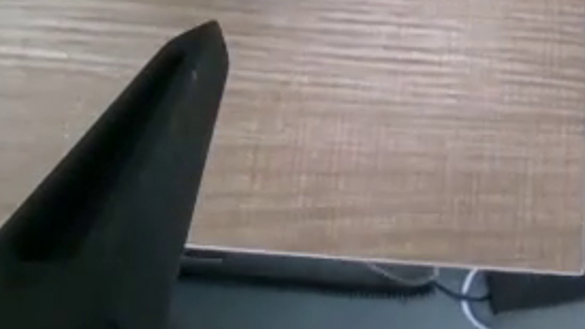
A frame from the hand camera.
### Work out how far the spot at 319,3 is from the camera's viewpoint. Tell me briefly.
I'd estimate 10.2 in.

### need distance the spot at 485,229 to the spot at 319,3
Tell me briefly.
~4.1 in

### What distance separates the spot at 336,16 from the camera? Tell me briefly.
I'd say 10.2 in.

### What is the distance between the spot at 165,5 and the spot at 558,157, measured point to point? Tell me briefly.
roughly 6.1 in

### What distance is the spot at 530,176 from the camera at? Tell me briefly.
Around 9.5 in.

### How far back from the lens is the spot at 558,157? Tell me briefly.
It's 9.4 in away.

